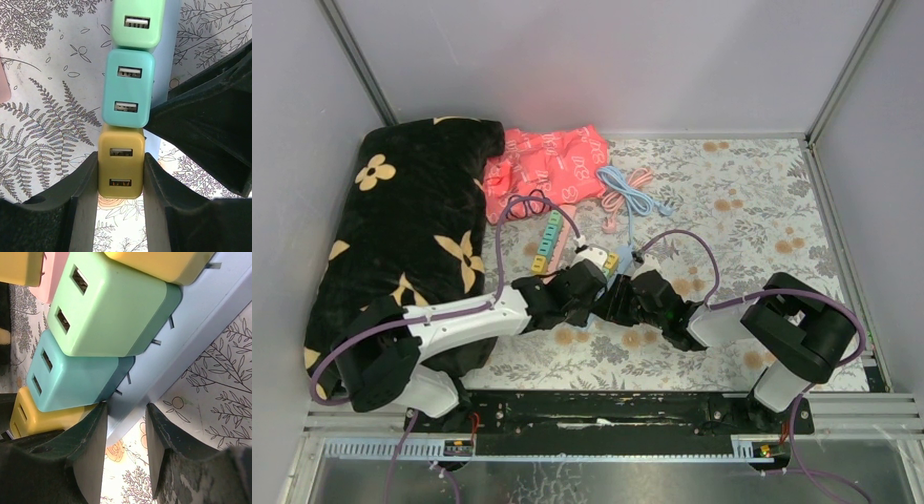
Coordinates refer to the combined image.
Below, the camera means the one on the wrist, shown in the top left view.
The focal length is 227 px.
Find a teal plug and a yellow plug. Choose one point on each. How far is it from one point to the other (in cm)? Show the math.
Teal plug: at (127, 89), depth ≈ 11.7 cm
Yellow plug: at (121, 163), depth ≈ 12.7 cm
Difference in the image plane ≈ 4.0 cm
Depth difference = 12.7 - 11.7 = 1.0 cm
Distance = sqrt(difference in the image plane^2 + depth difference^2) = sqrt(4.0^2 + 1.0^2) = 4.1 cm
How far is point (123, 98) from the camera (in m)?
0.118
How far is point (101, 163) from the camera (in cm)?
12.7
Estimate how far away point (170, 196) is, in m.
0.078
